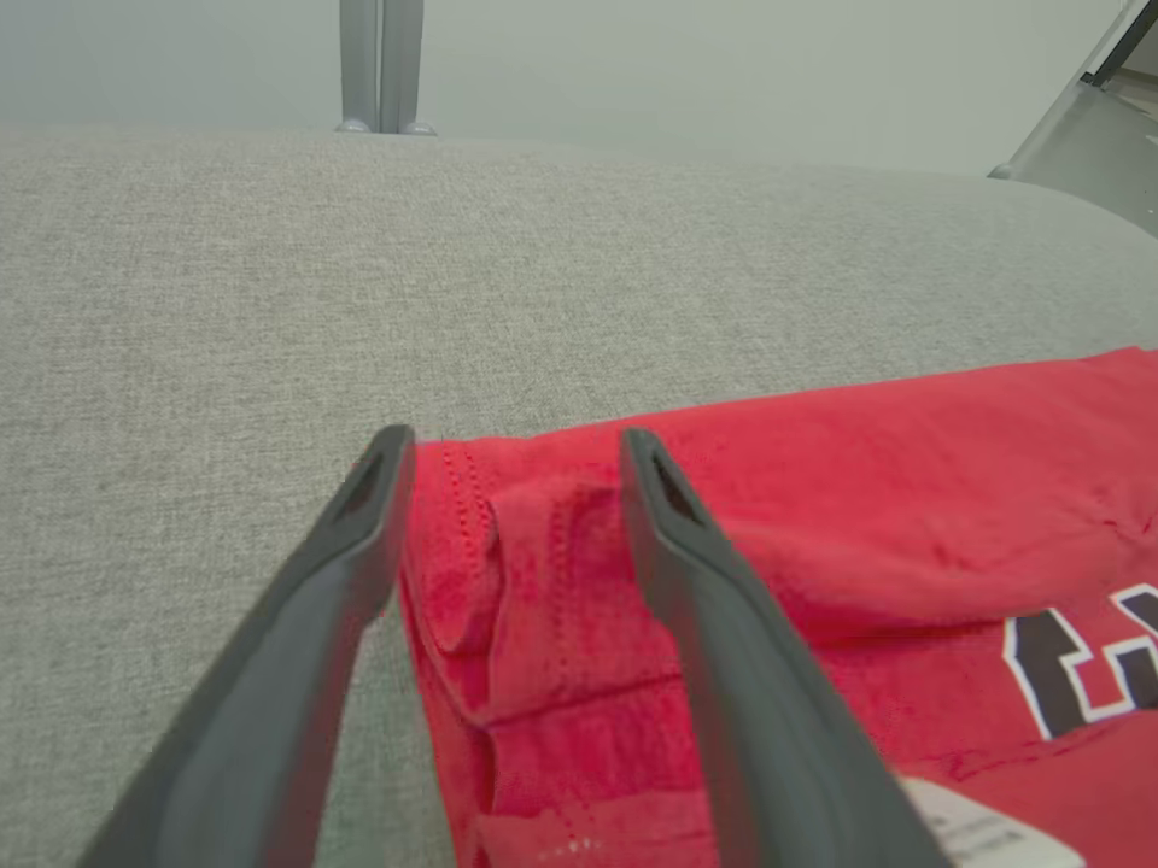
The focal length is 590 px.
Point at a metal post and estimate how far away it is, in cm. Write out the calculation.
Position in the image: (378, 60)
Opposite edges: (340, 67), (420, 67)
Apparent size = 420 − 340 = 80 px
True size ≈ 7.4 cm
Distance = focal length × true size / apparent size = 590 × 7.4 / 80 = 54.6 cm
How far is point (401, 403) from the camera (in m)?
0.163
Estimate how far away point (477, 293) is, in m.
0.202
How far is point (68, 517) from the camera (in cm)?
12.7
